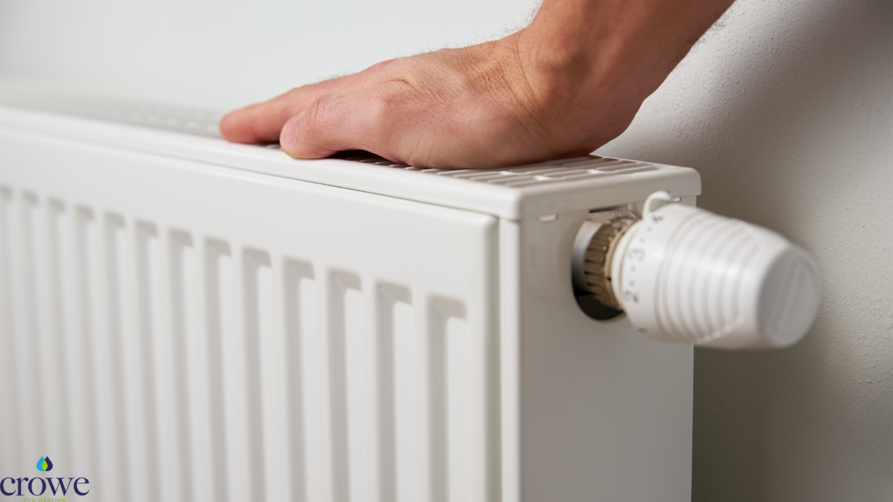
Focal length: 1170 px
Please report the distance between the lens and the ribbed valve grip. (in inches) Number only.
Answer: 15.5
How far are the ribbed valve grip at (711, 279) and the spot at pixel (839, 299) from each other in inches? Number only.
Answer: 5.5
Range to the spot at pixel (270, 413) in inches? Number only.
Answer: 21.4
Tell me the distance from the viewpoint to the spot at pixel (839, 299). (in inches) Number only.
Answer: 20.0
